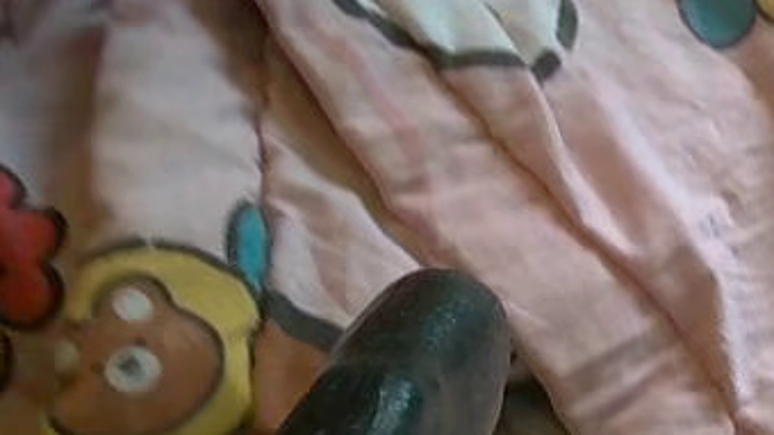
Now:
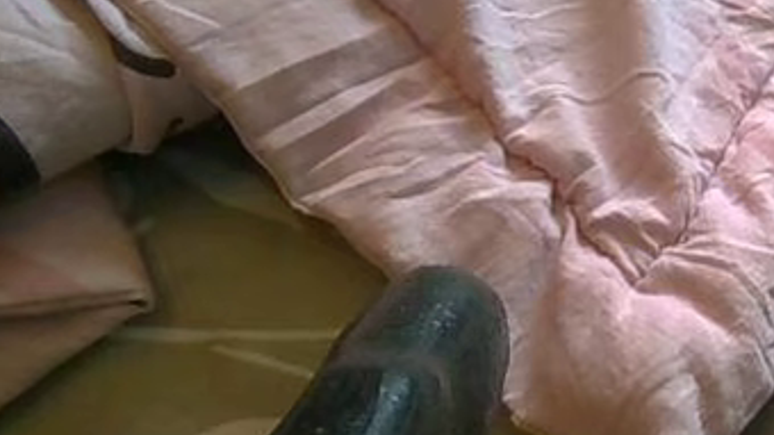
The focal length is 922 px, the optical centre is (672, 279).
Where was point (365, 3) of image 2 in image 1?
[643, 299]
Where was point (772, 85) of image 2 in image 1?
out of view
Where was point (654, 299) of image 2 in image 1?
out of view
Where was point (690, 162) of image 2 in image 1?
out of view
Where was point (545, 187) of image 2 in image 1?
out of view
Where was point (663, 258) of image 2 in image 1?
out of view
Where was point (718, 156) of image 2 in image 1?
out of view
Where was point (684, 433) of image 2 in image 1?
out of view
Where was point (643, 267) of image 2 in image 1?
out of view
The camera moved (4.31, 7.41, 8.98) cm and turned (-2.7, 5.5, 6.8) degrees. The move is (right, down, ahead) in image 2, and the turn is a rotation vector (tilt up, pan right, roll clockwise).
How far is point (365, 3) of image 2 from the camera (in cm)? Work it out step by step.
In image 1: (643, 299)
Lens distortion: small
With the camera's turn undone = (643, 299) rotated by (2.7, -5.5, -6.8) degrees = (554, 264)
Shift in y = 264 - 3 = 261 px
Pixels from centre = 264 - 279 = -15 px
Depth = (focal length * move down - pixels from centre * move ahead) / shift = (922 * 7.41 - (-15) * 8.98) / 261 = (6832.02 - (-134.7)) / 261 = 6966.72 / 261 = 26.7 cm
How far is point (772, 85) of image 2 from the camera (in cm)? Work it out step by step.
In image 1: out of view, so can't triangulate
Depth ~ 30.8 cm
